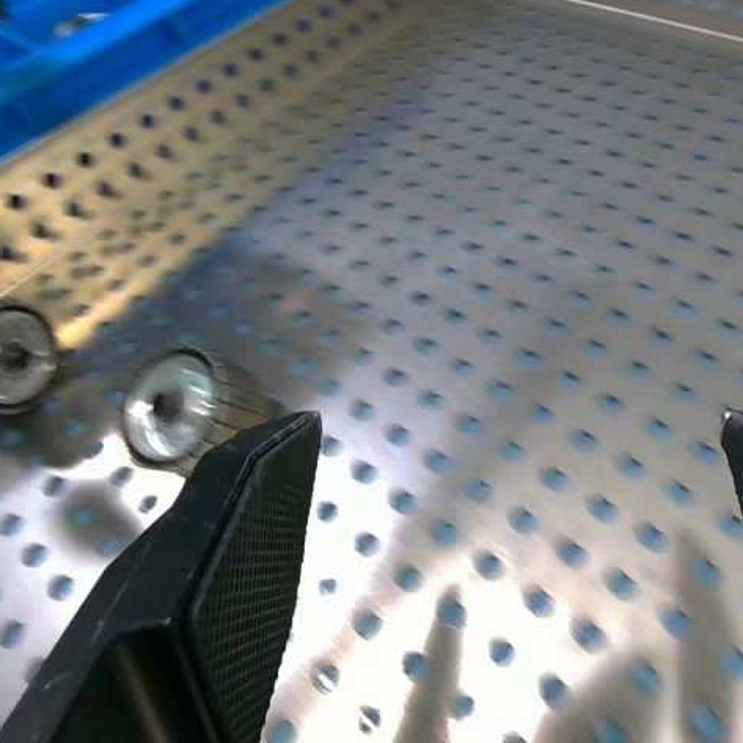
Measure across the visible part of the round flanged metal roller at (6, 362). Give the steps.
Physical size: about 3.5 cm
Endpoints: (6, 302), (6, 412)
Size in the image = 412 - 302 = 110 px
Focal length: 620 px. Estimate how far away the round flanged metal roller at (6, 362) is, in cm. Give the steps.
Distance = focal length * physical size / size in the image = 620 * 3.5 / 110 = 19.7 cm
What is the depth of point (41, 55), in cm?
22.9
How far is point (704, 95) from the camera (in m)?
0.272
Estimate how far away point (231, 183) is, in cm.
26.8
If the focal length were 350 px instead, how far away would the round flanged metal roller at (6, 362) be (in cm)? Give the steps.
Distance = focal length * physical size / size in the image = 350 * 3.5 / 110 = 11.1 cm
